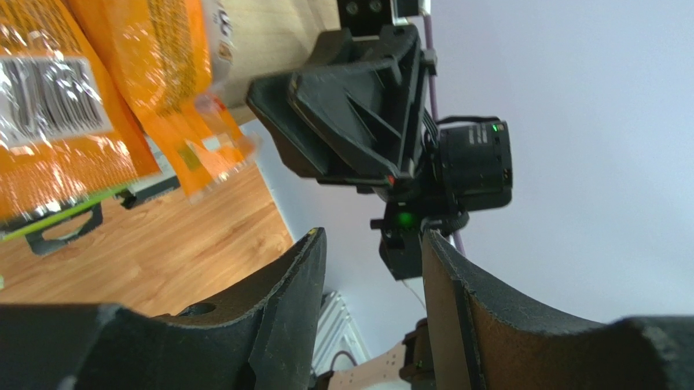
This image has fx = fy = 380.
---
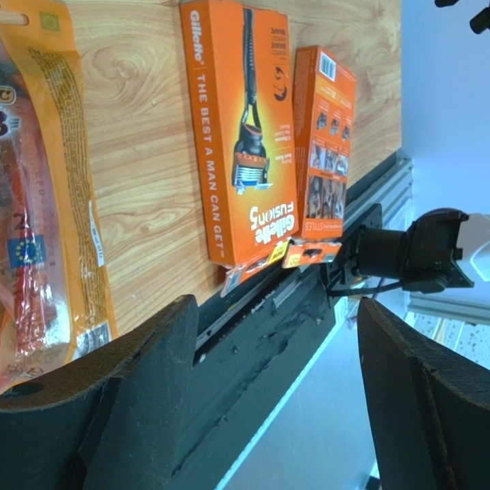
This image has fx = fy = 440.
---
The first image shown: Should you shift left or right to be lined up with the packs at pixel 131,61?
The packs at pixel 131,61 is positioned to the gripper's left.

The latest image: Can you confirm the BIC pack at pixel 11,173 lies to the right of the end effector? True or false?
False.

